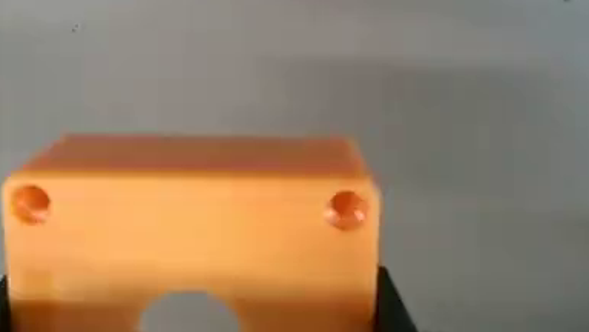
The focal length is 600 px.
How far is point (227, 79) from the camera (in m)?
0.374
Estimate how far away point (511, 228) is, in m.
0.391
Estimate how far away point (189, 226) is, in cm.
11.9
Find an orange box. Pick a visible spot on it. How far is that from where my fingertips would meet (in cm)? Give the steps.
Where the fingertips would meet: pixel (202, 280), depth ≈ 15.6 cm
Orange box: pixel (117, 223), depth ≈ 11.9 cm
Ahead = object depth − fingertip depth = 11.9 − 15.6 = -3.7 cm
Right of the fingertips ≈ -1.5 cm
Down from the fingertips ≈ -2.3 cm
Total distance = √(ahead² + right² + down²) = √((-3.7)² + (-1.5)² + (-2.3)²) = 4.6 cm
